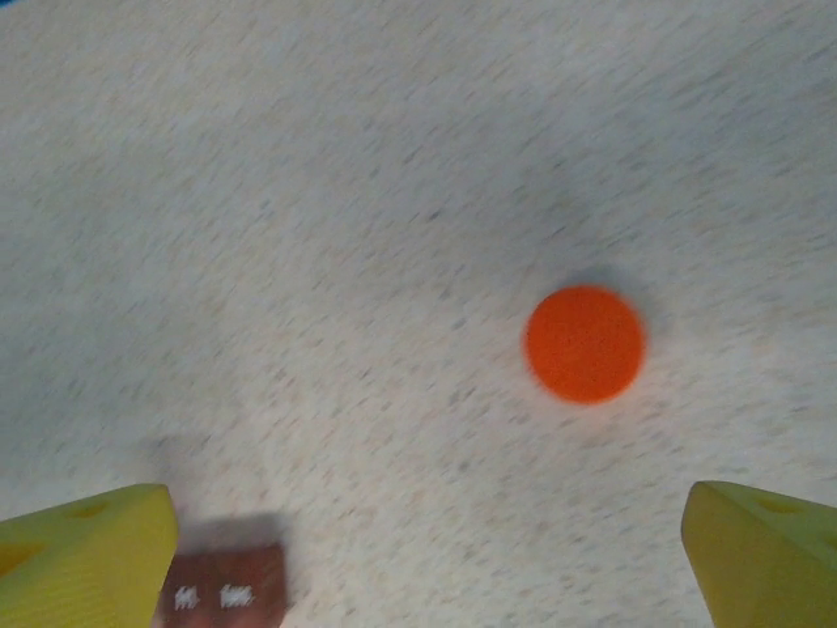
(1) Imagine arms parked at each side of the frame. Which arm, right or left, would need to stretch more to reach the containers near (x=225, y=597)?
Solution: right
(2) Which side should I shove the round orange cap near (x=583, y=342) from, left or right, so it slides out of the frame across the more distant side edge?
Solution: right
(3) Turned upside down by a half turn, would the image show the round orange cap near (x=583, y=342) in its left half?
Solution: yes
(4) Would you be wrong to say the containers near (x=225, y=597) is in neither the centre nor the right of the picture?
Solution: no
